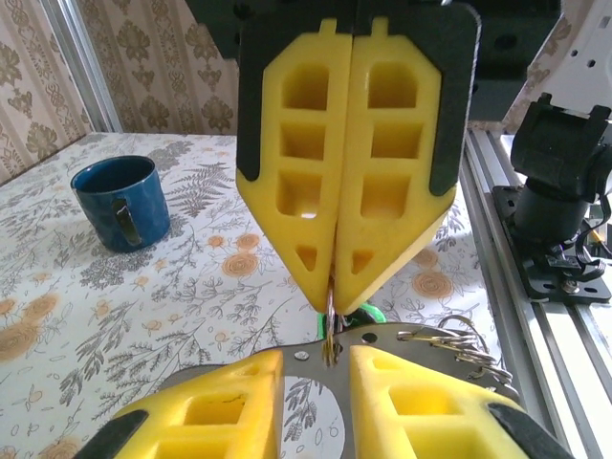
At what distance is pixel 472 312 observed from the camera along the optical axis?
341mm

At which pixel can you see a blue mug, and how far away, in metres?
[120,203], 0.379 metres

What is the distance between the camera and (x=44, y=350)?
0.329 m

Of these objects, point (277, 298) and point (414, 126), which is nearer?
point (414, 126)

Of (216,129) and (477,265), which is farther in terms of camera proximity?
(216,129)

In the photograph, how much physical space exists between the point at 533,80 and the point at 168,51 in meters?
0.637

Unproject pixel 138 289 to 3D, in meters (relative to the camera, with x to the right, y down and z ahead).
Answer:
(-0.178, 0.062, 0.386)

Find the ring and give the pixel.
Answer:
[330, 324]

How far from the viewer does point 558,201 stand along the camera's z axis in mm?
363

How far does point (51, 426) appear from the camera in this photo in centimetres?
27.5

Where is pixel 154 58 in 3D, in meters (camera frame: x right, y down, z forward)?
(-0.295, -0.327, 0.704)

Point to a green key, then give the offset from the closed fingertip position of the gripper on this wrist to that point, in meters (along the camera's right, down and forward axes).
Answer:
(372, 314), offset (0.017, -0.010, 0.016)

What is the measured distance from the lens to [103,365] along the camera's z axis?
1.031 ft

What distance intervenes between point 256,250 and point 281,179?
1.130 feet

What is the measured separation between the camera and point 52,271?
0.415 meters

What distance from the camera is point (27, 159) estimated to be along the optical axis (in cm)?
64.5

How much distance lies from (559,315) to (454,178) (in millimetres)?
331

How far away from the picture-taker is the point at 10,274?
41.4 cm

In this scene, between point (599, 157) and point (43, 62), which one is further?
point (43, 62)

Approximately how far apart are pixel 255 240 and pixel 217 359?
0.528 feet
